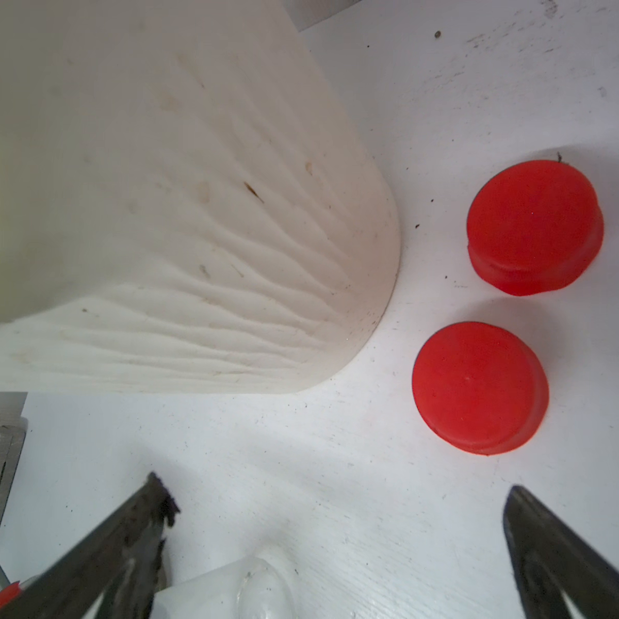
Query: what's the side-to-side gap from the fingers to the red cap at pixel (479, 379)
In centimeters, please.
Result: 7.8 centimetres right
Query: From the tips of the fingers, how far forward along the approach axis is the red cap at pixel (479, 379) (centimeters)?
Result: Approximately 8.8 centimetres
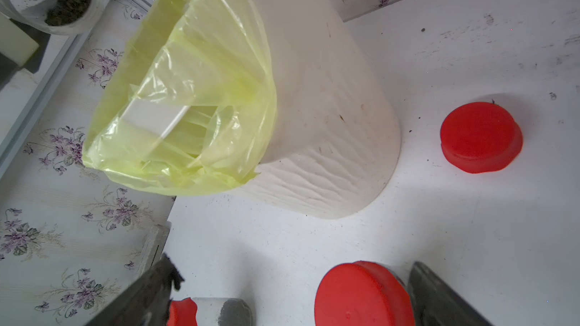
Query: what's the side-to-side gap from the fingers to the jar at pixel (209, 323)
In centimeters, please.
Result: 10.9 centimetres left
Query: From the tips of the fingers, how far forward along the approach axis is the jar at pixel (209, 323) (centimeters)?
Result: Approximately 12.7 centimetres
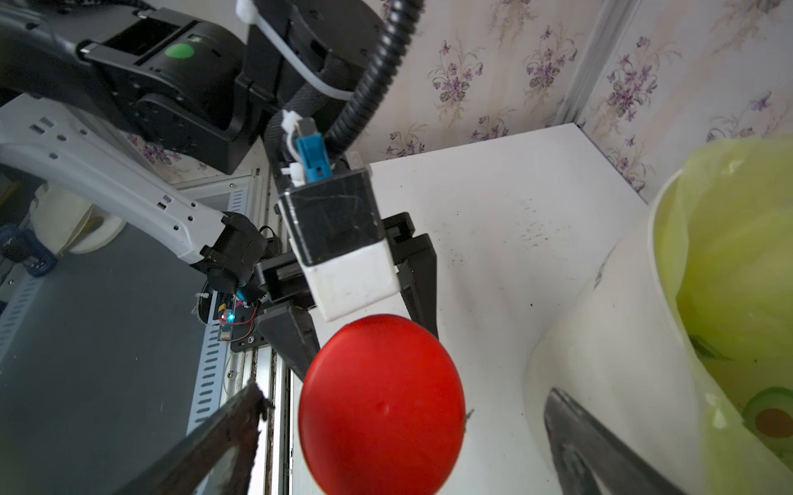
Query: what's the side-to-side gap from the fingers to the red lid
In centimeters, please.
Result: 0.8 centimetres left
Query: From the tips of the fingers, how far forward along the approach axis is the red lid (centimeters)?
Result: Approximately 0.8 centimetres
